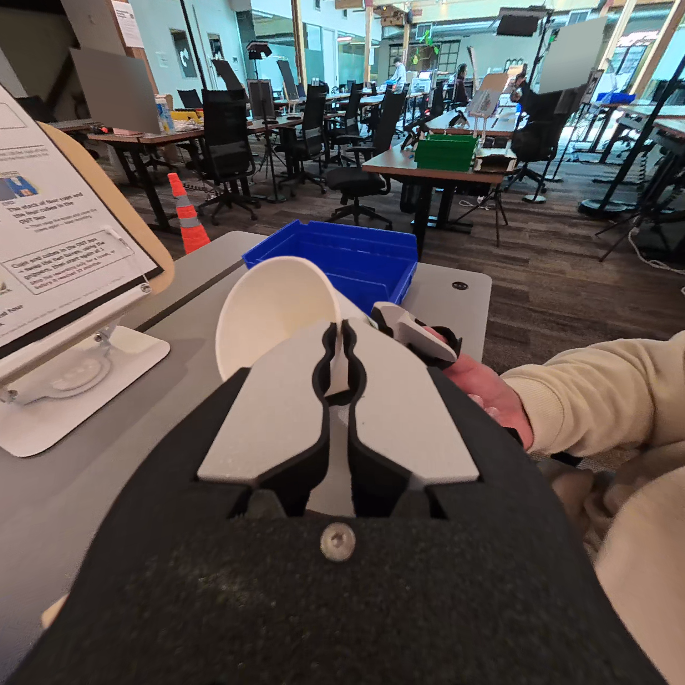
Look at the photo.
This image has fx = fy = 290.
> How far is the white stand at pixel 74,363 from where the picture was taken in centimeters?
Looks like 46.1 cm.
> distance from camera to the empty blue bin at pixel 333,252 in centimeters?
The camera is 67.9 cm from the empty blue bin at pixel 333,252.
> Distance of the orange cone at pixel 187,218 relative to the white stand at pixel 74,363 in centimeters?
They're about 156.8 cm apart.
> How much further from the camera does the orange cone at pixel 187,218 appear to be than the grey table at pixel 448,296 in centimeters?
It's 112.4 cm deeper.
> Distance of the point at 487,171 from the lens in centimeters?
Roughly 145.3 cm.
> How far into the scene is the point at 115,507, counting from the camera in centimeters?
Somewhere near 5.8 cm.
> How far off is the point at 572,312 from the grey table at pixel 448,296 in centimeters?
About 165.4 cm, straight-line.
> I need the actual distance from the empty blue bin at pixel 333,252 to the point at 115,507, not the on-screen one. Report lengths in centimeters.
Roughly 66.9 cm.
